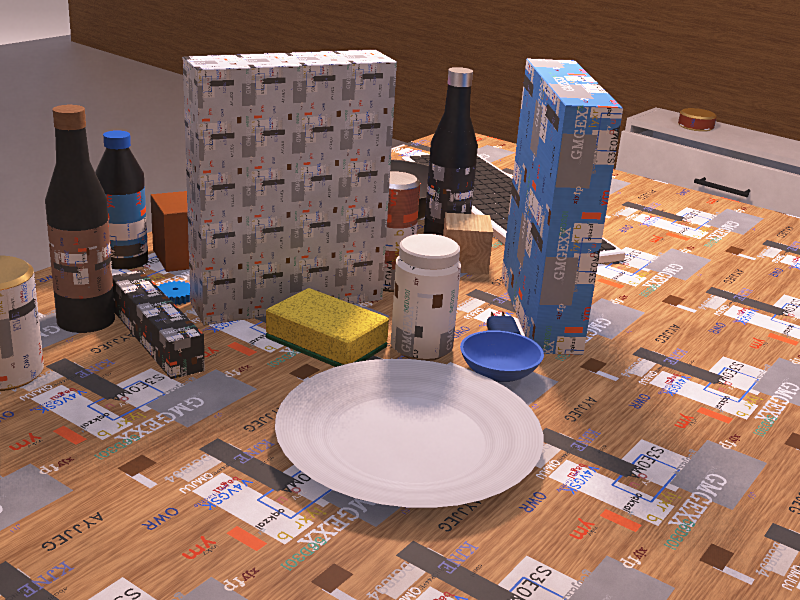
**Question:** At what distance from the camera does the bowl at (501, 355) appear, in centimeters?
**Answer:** approx. 105.8 cm

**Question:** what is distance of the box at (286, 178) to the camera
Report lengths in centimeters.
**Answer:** approx. 105.7 cm

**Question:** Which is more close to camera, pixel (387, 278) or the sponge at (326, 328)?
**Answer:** the sponge at (326, 328)

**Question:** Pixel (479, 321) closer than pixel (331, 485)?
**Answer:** nope

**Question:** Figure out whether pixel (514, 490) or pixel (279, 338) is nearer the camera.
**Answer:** pixel (514, 490)

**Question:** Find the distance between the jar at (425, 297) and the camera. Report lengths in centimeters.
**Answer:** approx. 101.1 cm

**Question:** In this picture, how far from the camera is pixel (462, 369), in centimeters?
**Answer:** approx. 100.3 cm

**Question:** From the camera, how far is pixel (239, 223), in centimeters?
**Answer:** approx. 105.6 cm

